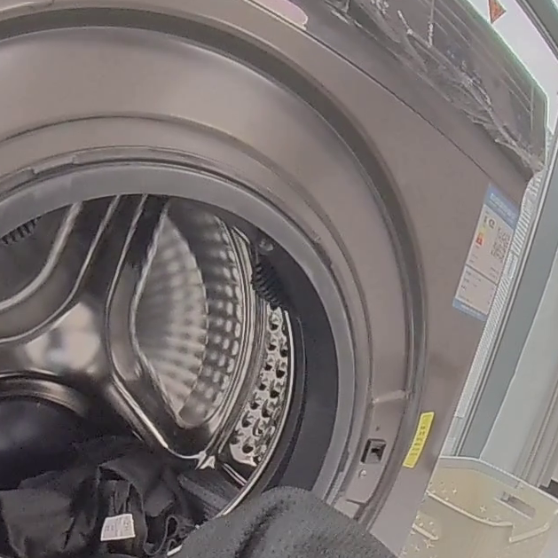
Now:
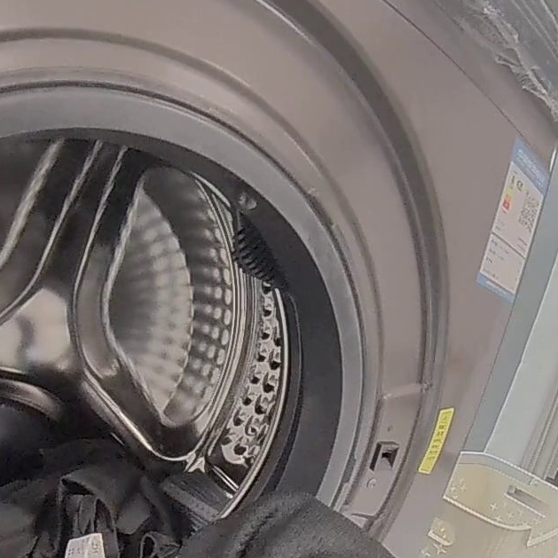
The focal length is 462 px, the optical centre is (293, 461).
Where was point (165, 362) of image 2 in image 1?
[178, 368]
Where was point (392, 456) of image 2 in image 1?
[380, 451]
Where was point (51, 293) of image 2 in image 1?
[84, 306]
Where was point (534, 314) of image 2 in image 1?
[527, 327]
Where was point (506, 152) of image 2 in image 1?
[479, 197]
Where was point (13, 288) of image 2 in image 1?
[51, 302]
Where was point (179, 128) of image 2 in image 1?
[218, 193]
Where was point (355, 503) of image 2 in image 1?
[347, 492]
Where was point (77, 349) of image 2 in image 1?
[107, 356]
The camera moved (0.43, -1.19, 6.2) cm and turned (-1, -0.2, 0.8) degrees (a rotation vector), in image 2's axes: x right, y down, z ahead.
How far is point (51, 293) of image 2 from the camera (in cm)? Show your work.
Match in image 1: (84, 306)
Lens distortion: too large to triangulate
Depth ≈ 38.5 cm
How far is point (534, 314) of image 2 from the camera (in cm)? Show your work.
Match in image 1: (527, 327)
Lens distortion: too large to triangulate
Depth ≈ 169.9 cm
